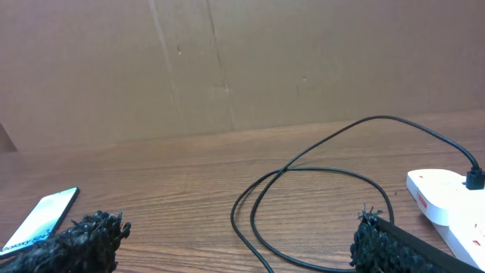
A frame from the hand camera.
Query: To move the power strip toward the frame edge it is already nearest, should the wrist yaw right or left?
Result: left
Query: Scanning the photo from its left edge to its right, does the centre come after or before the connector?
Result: before
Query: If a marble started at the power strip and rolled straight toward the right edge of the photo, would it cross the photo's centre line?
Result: no
